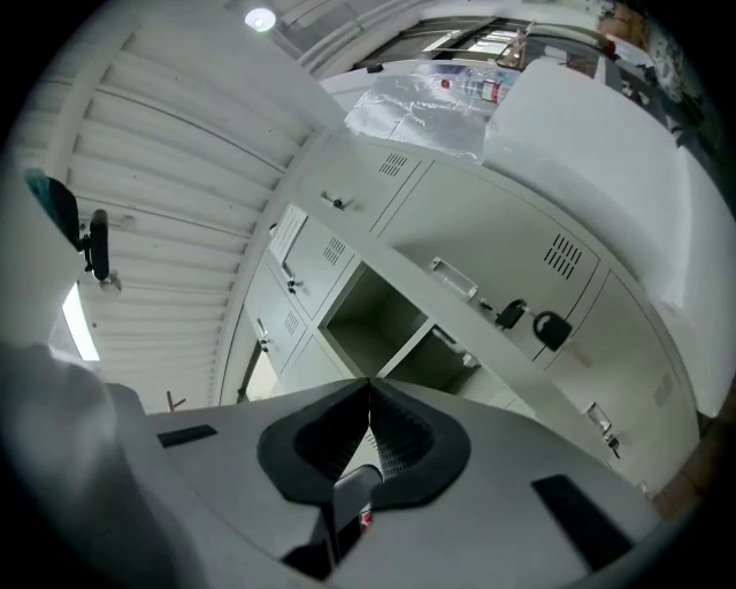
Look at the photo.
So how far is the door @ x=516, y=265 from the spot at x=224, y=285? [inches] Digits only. 91.0
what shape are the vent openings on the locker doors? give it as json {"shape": "narrow slots"}
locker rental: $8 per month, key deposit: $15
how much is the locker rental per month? the locker rental is $8 per month.
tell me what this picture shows a fisheye view from a gripper with black jaws, facing pale metal lockers with keys in their doors, with a plastic bottle on top and a white ribbed ceiling.
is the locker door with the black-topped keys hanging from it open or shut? it's shut.
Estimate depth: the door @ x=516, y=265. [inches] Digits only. 10.3
